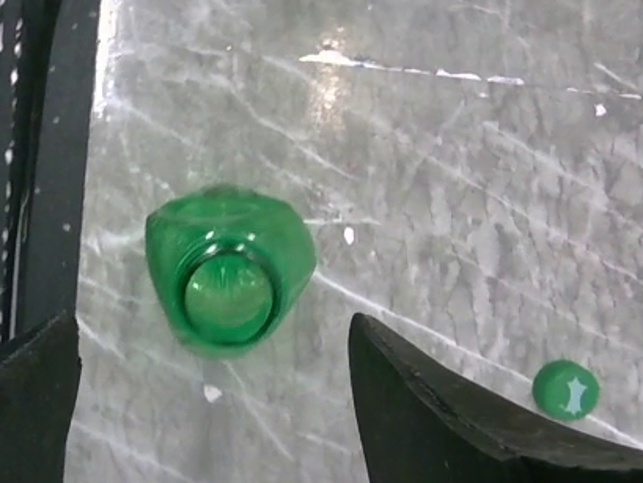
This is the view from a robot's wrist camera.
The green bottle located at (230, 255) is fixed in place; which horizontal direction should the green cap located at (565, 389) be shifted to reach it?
Left.

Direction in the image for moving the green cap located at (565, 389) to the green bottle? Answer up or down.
Up.

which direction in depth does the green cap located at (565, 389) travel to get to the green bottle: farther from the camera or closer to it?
Closer.

